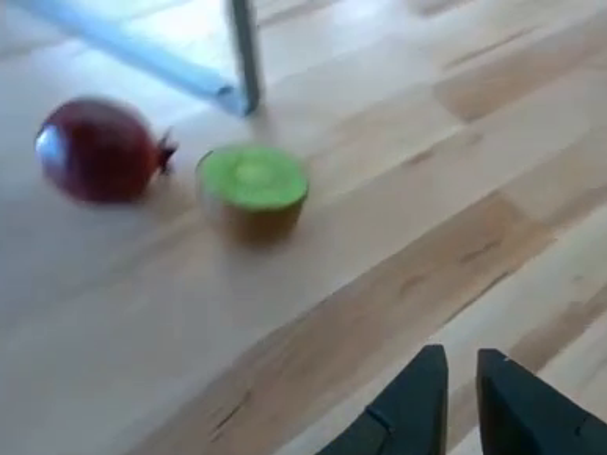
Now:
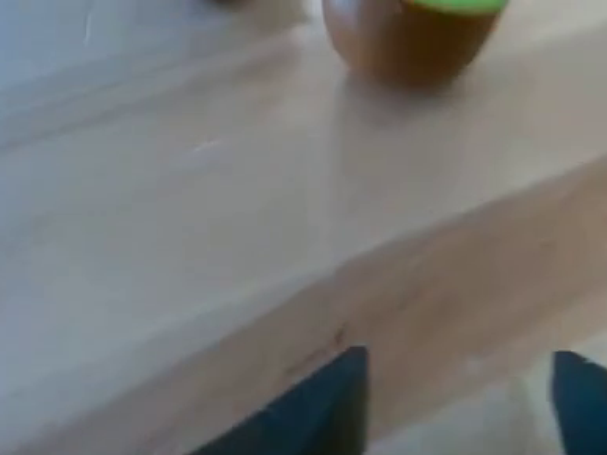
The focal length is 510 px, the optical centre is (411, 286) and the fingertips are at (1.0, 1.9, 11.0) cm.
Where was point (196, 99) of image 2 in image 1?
[128, 275]
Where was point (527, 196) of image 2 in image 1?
[344, 293]
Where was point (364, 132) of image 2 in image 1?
[238, 275]
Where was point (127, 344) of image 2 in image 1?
[118, 430]
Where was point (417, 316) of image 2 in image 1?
[291, 375]
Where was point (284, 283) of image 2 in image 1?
[207, 373]
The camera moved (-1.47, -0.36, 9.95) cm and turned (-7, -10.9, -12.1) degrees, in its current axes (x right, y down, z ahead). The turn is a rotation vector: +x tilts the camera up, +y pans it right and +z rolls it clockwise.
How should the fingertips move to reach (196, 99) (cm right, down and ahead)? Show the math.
Same point in image 1: (128, 275)
Lens distortion: small
Without the rotation = (128, 275) rotated by (7, 10.9, 12.1) degrees = (254, 170)
Disparity in y = 170 − 99 = 71 px
Pixels from centre = 170 − 286 = -116 px
Depth = (focal length × move down − pixels from centre × move ahead) ÷ disparity = (510 × (-0.36) − (-116) × 9.95) ÷ 71 = (-183.6 − (-1154.2)) ÷ 71 = 970.6 ÷ 71 = 13.7 cm
Right of the camera = (x − centre x) × depth ÷ focal length = (196 − 411) × 13.7 ÷ 510 = -5.8 cm
Down from the camera = (y − centre y) × depth ÷ focal length = (99 − 286) × 13.7 ÷ 510 = -5.0 cm
Offset = (right, down, depth) − fingertips = (-5.8, -5.0, 13.7) − (1.0, 1.9, 11.0) = (-6.8, -6.9, 2.7) cm
Is that point where the fingertips would close? no
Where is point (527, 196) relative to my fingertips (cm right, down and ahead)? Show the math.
Same point in image 1: (344, 293)
Lens distortion: small
Without the rotation = (344, 293) rotated by (7, 10.9, 12.1) degrees = (447, 227)
Disparity in x = 447 − 527 = -80 px
Pixels from centre = 447 − 411 = 36 px
Depth = (focal length × move right − pixels from centre × move ahead) ÷ disparity = (510 × (-1.47) − 36 × 9.95) ÷ (-80) = (-749.7 − 358.2) ÷ (-80) = -1107.9 ÷ (-80) = 13.8 cm
Right of the camera = (x − centre x) × depth ÷ focal length = (527 − 411) × 13.8 ÷ 510 = 3.1 cm
Down from the camera = (y − centre y) × depth ÷ focal length = (196 − 286) × 13.8 ÷ 510 = -2.4 cm
Offset = (right, down, depth) − fingertips = (3.1, -2.4, 13.8) − (1.0, 1.9, 11.0) = (2.1, -4.3, 2.8) cm
Is that point where the fingertips would close? no
